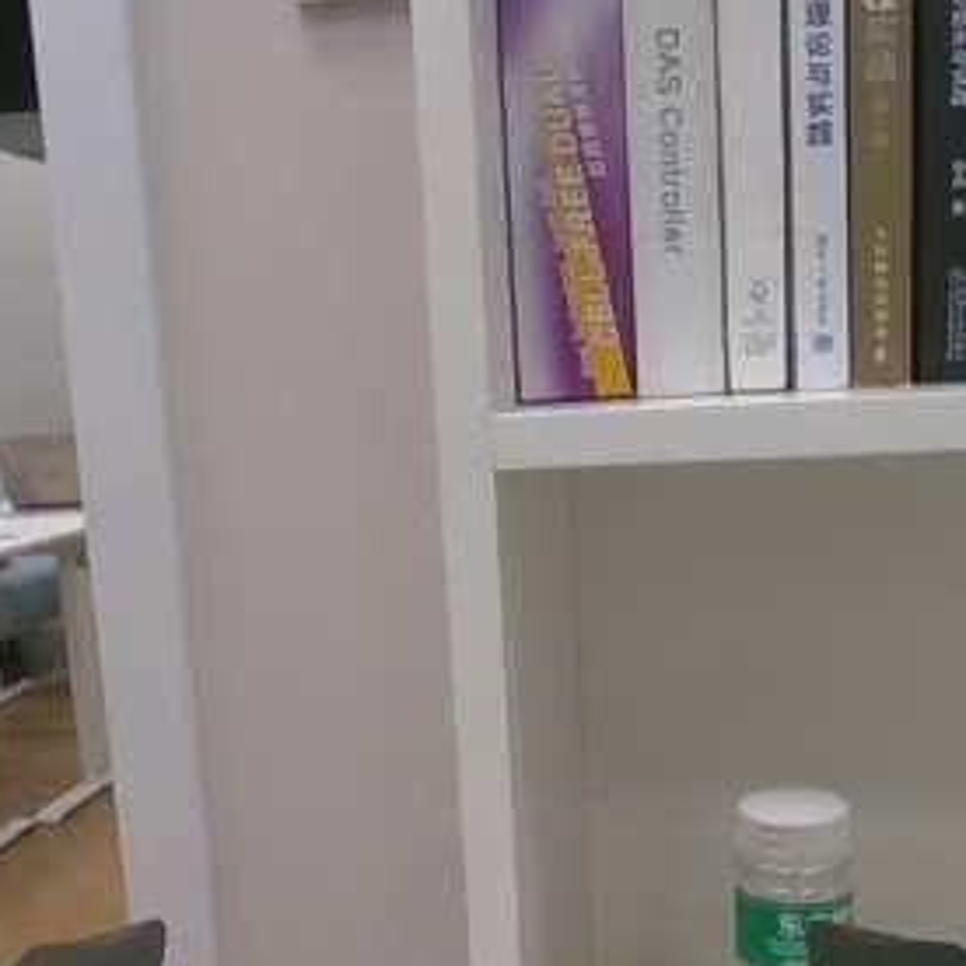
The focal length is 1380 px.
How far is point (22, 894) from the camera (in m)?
2.978
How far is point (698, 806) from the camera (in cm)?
69.9
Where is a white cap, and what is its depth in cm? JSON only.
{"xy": [789, 831], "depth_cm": 46.9}
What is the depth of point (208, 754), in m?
0.757
